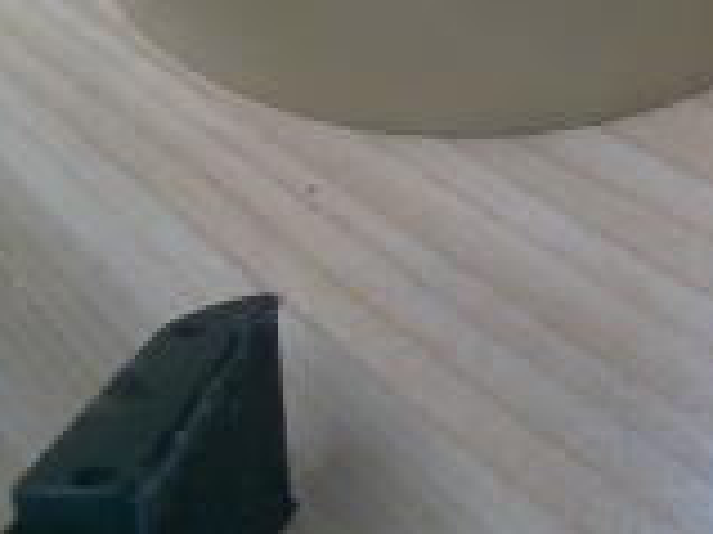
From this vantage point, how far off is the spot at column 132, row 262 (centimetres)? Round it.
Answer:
13 cm.
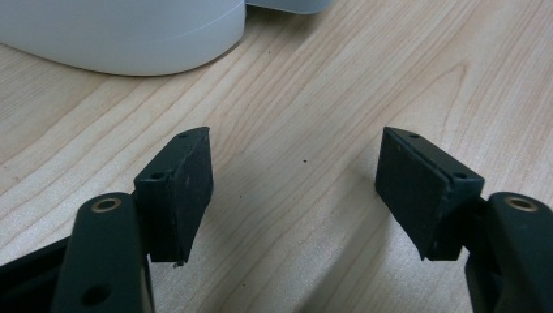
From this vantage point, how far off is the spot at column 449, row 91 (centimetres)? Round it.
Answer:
13 cm.
